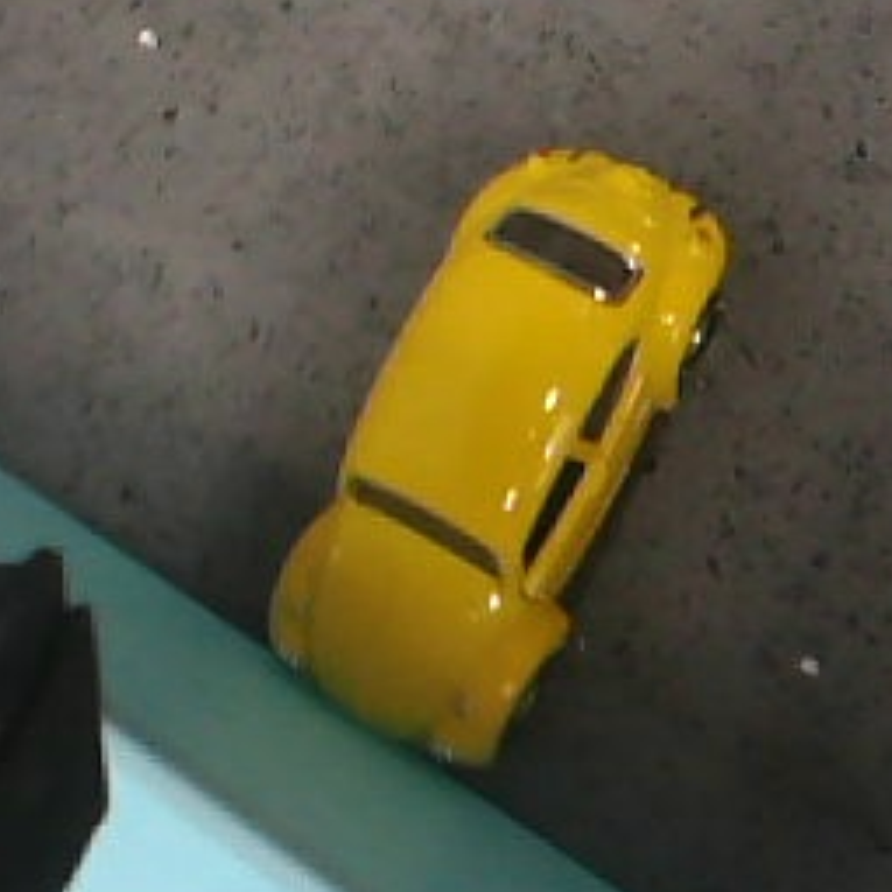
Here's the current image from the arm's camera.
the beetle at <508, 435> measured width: 1.8 inches
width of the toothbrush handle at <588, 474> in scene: No toothbrush handle in this image
